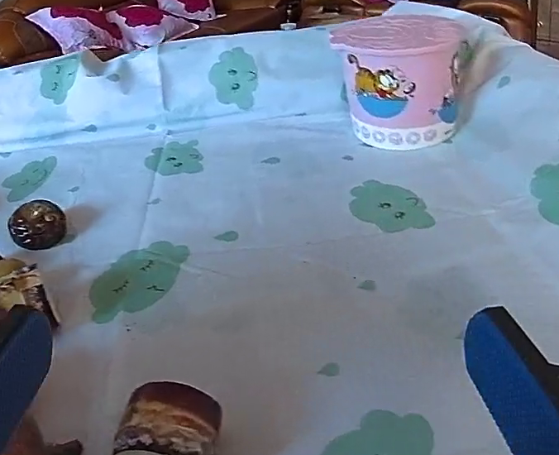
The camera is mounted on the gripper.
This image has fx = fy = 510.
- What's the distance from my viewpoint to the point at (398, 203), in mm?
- 306 mm
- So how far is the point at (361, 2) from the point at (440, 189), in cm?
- 309.1 cm
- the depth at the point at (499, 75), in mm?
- 369 mm
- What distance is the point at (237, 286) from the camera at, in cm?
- 25.3 cm
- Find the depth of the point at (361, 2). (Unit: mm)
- 3025 mm
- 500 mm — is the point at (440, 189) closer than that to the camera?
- yep
